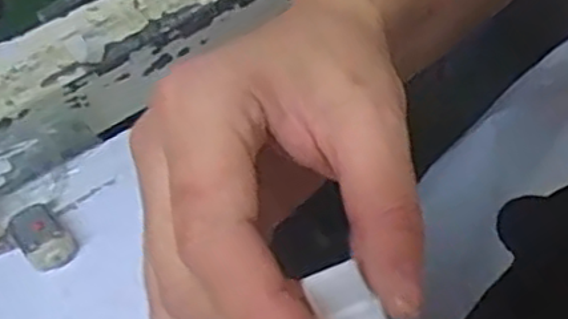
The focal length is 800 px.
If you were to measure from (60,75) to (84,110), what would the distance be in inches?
1.00

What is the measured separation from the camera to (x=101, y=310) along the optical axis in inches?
13.78

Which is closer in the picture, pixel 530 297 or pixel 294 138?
pixel 294 138

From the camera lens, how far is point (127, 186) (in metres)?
0.392

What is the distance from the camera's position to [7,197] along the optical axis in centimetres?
38.3

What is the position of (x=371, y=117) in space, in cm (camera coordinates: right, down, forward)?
(2.5, -1.2, 22.3)

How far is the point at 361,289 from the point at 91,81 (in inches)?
10.37

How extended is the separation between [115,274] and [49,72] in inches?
4.74

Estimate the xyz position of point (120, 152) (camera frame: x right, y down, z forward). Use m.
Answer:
(-0.078, -0.003, 0.403)

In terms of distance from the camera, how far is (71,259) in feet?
1.197

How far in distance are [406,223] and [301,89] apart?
0.047 metres

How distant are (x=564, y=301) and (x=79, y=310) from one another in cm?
30.4

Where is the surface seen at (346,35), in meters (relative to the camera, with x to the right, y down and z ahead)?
(0.020, -0.039, 0.249)

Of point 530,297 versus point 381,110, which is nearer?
point 381,110

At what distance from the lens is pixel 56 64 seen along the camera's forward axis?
16.65 inches

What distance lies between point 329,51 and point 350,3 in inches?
1.56

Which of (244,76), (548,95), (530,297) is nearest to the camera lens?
(244,76)

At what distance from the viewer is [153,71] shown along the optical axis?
0.450m

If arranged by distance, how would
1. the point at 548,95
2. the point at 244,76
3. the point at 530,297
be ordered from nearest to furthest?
the point at 244,76
the point at 530,297
the point at 548,95

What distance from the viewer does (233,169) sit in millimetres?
200

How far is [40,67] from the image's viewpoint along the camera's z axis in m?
0.423

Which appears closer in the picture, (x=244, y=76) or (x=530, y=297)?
(x=244, y=76)

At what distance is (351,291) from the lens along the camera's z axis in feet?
0.673
